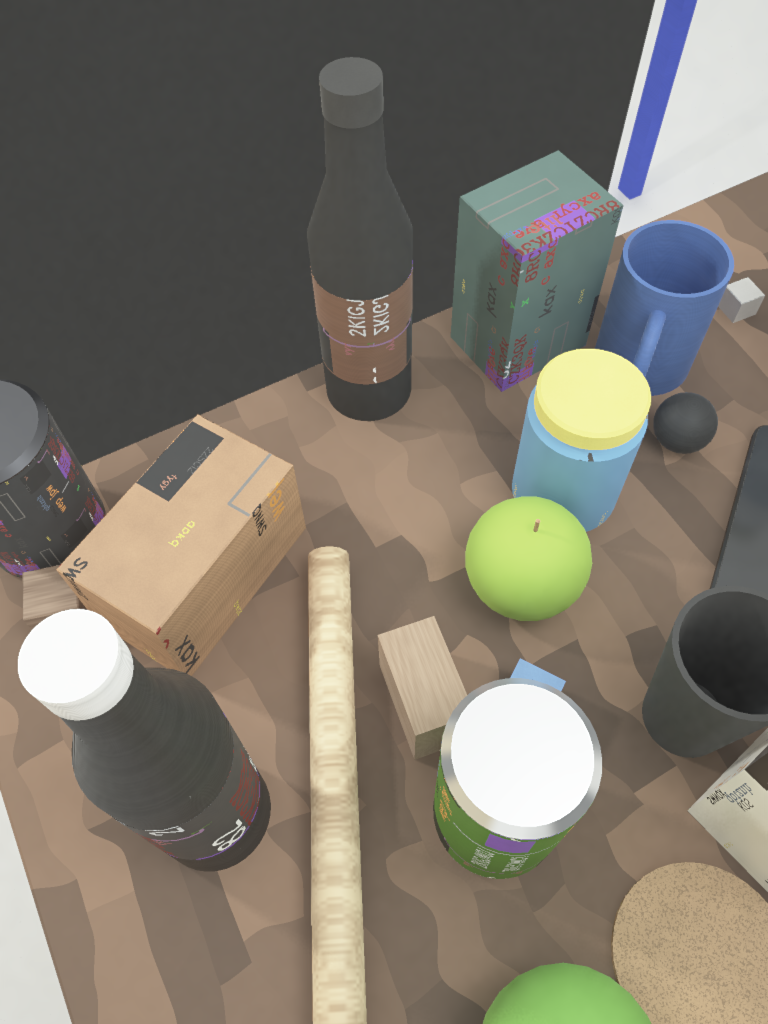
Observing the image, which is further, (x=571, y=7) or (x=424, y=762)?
(x=571, y=7)

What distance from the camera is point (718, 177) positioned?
1.861 metres

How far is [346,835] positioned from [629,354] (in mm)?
350

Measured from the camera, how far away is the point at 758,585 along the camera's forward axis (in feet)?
1.667

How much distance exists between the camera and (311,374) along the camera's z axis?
608 millimetres

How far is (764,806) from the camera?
0.380 meters

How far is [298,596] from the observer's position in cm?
52.0

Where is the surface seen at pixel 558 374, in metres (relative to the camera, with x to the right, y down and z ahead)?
(0.095, -0.075, 0.467)

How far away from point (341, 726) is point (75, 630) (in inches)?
8.65

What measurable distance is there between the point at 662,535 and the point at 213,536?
0.910 feet

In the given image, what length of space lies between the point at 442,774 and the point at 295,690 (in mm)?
155

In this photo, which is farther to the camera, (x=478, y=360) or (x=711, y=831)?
(x=478, y=360)

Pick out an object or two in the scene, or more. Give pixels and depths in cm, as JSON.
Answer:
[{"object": "ball", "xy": [685, 423], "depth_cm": 53.6}, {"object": "bottle", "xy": [361, 251], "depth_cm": 46.0}]

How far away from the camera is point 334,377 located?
1.833 feet

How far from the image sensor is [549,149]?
1045 mm

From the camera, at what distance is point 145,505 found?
469mm

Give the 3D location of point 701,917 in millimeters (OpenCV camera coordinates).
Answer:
(157, 201, 422)
